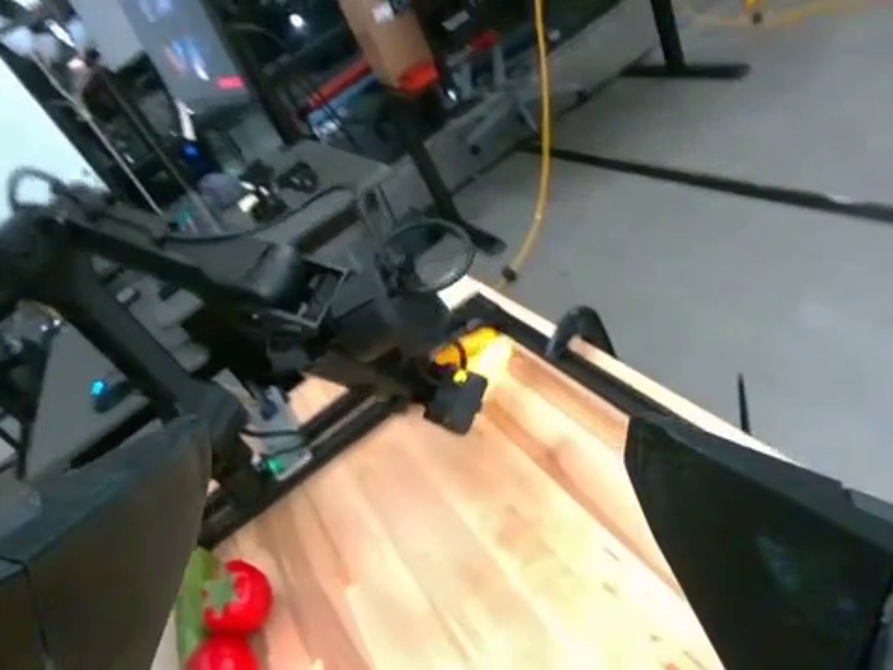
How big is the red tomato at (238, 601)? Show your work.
Real span ~ 6.5 cm
Opposite edges: (236, 631), (241, 561)
Apparent span = sqrt((241 - 236)**2 + (631 - 561)**2) = 70 px
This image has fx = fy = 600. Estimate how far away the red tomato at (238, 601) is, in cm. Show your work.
Distance = focal length * real span / apparent span = 600 * 6.5 / 70 = 55.7 cm
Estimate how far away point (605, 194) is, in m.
2.57
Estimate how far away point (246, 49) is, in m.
0.89
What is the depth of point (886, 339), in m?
1.47
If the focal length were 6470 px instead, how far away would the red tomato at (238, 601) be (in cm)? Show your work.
Distance = focal length * real span / apparent span = 6470 * 6.5 / 70 = 600.8 cm
